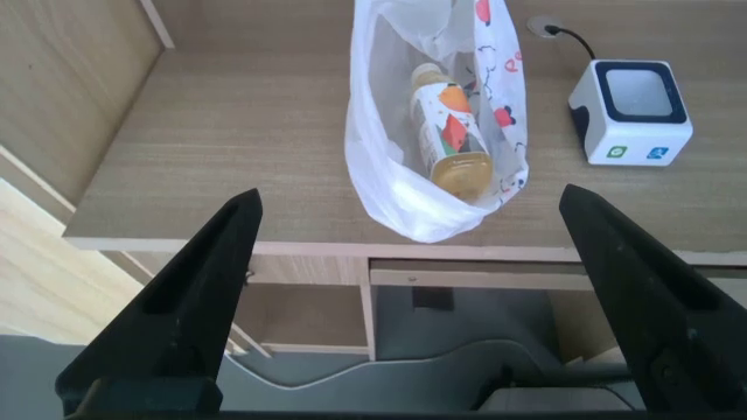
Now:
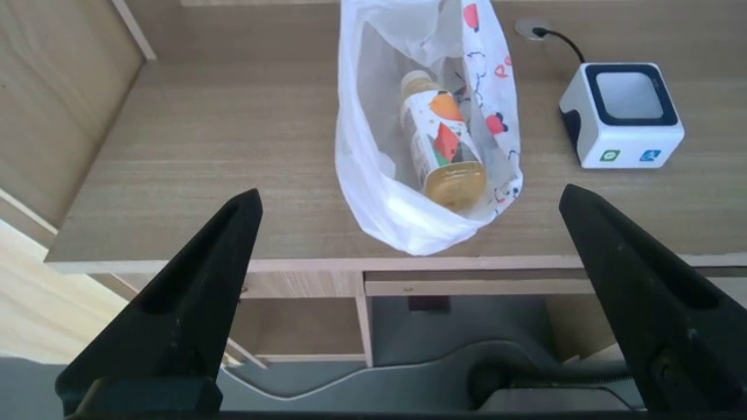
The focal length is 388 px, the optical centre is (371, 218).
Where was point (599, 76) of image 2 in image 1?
[609, 73]
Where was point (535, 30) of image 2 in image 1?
[547, 28]
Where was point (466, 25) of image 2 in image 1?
[477, 18]
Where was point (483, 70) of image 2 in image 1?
[493, 64]
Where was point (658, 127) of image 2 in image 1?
[667, 125]
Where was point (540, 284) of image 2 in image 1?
[544, 278]
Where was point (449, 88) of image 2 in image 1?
[460, 81]
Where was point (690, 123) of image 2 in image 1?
[699, 121]
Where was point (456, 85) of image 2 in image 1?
[467, 80]
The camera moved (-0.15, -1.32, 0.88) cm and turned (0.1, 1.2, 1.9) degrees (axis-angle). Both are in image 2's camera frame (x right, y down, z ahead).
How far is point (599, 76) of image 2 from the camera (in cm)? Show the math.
Match in image 1: (609, 73)
Lens distortion: small
Corrected for the turn = (609, 73) rotated by (-0.1, -1.2, -1.9) degrees = (593, 68)
Shift in y = 68 - 76 = -8 px, too small to triangulate
Estimated depth ≈ 44.4 cm
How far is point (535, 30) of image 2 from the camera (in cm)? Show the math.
Match in image 1: (547, 28)
Lens distortion: small
Corrected for the turn = (547, 28) rotated by (-0.1, -1.2, -1.9) degrees = (531, 25)
Shift in y = 25 - 30 = -5 px, too small to triangulate
Estimated depth ≈ 59.8 cm
